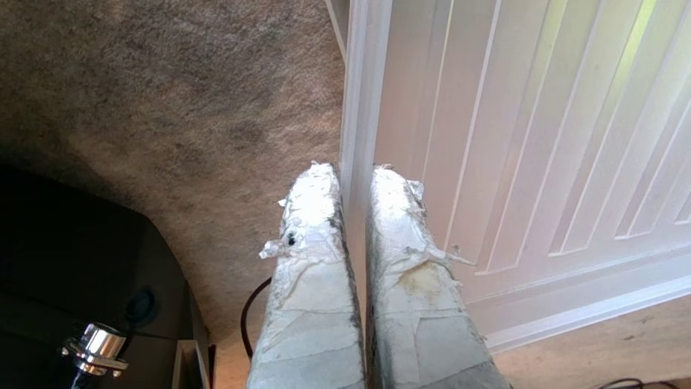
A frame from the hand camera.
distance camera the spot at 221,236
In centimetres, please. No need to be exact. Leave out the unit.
53

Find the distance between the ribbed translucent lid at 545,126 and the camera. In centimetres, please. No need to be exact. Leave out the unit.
19

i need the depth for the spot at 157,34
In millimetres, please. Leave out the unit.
332

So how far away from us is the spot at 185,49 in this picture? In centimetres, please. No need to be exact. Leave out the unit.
34

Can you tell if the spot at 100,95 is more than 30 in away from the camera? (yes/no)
No

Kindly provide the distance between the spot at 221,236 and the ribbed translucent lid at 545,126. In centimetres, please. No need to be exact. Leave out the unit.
41

